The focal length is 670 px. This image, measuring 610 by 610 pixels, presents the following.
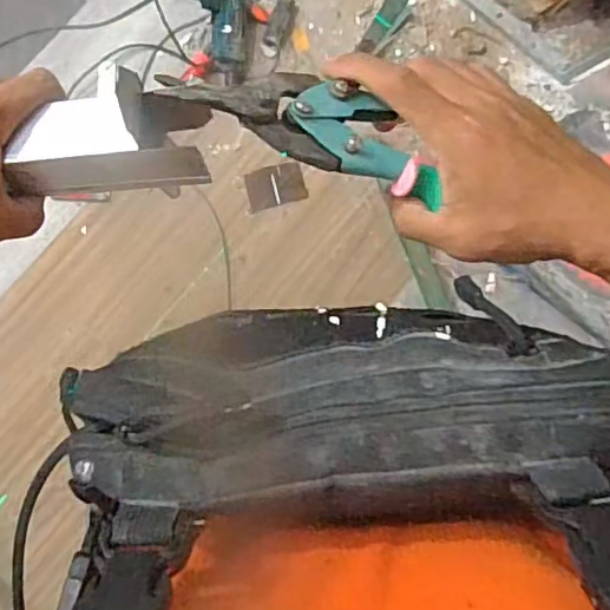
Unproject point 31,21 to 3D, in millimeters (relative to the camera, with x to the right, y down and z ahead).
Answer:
(-602, -621, 1317)

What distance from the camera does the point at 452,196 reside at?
14.39 inches

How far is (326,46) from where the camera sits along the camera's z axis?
1.410 metres

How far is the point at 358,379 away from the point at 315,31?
1.258 meters

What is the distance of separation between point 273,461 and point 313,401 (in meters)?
0.031

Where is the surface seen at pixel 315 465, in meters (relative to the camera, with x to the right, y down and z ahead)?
(0.002, 0.062, 0.290)

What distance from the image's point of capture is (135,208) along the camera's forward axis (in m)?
1.368

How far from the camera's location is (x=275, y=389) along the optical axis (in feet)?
1.010

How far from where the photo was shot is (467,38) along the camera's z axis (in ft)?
4.658

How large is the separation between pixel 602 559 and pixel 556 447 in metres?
0.044

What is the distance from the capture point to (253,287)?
1418mm

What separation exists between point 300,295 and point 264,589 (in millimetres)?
1166

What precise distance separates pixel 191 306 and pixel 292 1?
678 mm

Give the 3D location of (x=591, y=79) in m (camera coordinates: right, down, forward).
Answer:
(0.568, -0.463, 1.399)

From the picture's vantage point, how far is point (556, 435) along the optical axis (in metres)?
0.293

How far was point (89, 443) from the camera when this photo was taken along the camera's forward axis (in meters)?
0.275

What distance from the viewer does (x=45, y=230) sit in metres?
1.348

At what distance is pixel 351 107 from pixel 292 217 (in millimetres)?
1060
